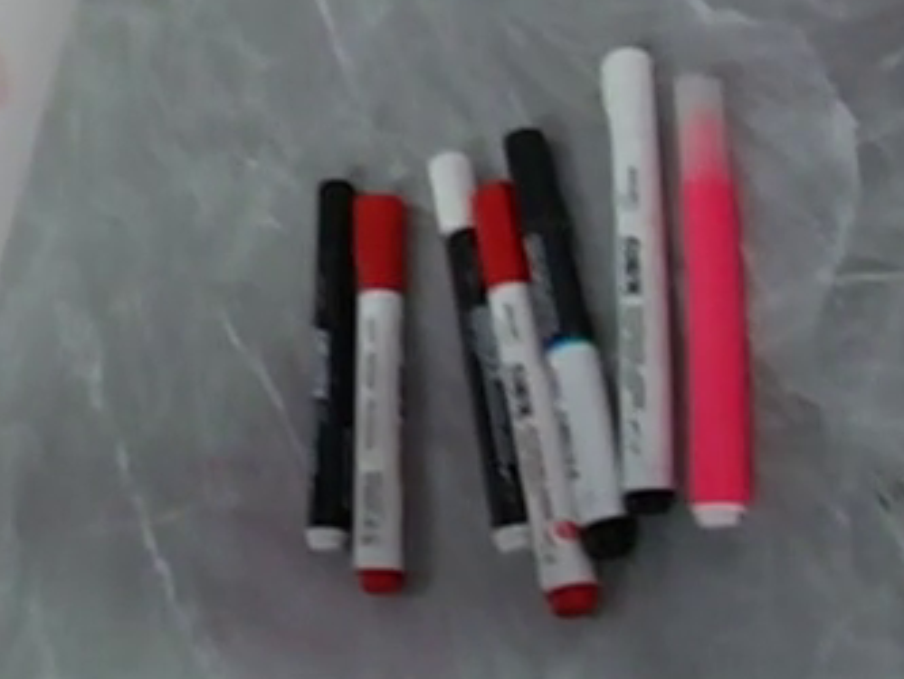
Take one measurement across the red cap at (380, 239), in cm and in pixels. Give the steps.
True size ~ 3.6 cm
Edges: (380, 194), (380, 289)
Size in the image = 289 - 194 = 95 px
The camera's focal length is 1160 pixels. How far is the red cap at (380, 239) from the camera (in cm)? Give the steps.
Distance from the camera = focal length * true size / size in the image = 1160 * 3.6 / 95 = 44.0 cm
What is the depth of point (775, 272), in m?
0.308
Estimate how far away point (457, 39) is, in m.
0.438
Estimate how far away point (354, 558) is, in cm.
40.5
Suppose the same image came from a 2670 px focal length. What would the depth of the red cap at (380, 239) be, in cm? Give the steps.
Distance from the camera = focal length * true size / size in the image = 2670 * 3.6 / 95 = 101.2 cm
